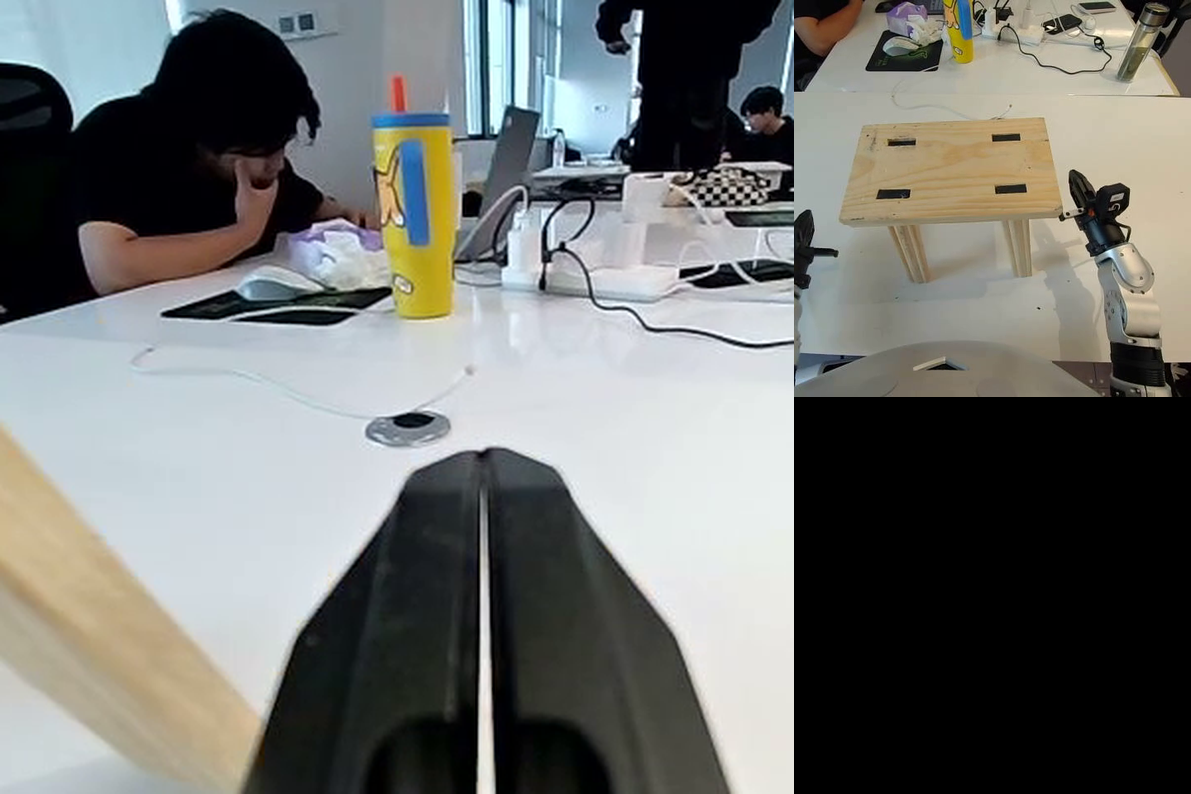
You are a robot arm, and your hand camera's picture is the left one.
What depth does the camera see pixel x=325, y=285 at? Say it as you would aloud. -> Eight hundred fifty millimetres.
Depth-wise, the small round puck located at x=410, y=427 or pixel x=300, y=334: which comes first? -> The small round puck located at x=410, y=427.
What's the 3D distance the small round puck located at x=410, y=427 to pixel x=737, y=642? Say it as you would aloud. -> Two hundred forty-one millimetres.
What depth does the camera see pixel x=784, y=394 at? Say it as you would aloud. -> Four hundred eight millimetres.
